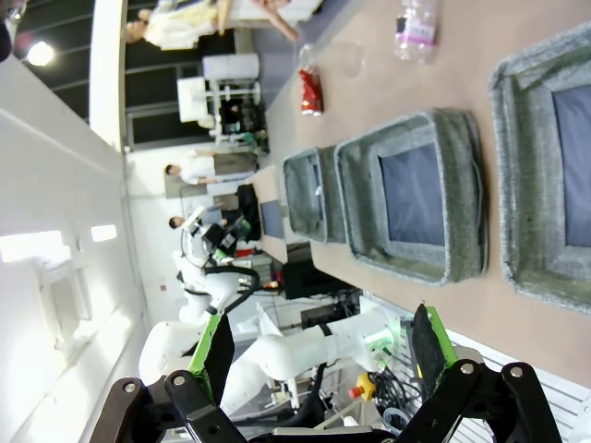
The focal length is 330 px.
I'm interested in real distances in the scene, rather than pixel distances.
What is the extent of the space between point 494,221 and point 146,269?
18.367 feet

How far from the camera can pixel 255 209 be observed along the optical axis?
2.447 metres

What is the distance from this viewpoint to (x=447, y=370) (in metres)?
0.093

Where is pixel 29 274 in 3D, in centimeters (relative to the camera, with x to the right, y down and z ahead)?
(-197.2, 33.5, 197.5)

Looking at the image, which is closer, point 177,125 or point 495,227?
point 495,227

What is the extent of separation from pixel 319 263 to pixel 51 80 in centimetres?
627.2

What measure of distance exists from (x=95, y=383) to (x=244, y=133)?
3.637m

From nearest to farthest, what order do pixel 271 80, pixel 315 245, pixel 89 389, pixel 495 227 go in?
pixel 495 227
pixel 315 245
pixel 89 389
pixel 271 80

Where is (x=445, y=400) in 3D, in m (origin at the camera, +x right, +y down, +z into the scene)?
(0.042, 0.047, 0.079)

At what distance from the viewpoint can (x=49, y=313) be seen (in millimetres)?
2159

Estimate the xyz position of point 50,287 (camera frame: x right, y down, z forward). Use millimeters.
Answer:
(-2006, 478, 2274)

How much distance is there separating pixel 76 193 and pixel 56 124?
0.805 m

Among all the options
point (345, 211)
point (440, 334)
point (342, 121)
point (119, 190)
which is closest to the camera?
point (440, 334)

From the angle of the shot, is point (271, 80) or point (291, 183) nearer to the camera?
point (291, 183)

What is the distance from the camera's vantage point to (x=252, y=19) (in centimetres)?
250.1

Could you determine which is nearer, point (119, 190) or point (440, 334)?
point (440, 334)

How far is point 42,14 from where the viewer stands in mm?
4291

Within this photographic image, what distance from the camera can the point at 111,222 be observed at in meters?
4.285

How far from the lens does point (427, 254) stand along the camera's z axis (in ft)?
1.713

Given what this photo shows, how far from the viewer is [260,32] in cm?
424.1

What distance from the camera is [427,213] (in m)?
0.511

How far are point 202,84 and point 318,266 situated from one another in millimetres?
4465

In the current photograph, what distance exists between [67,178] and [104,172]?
136.9 cm
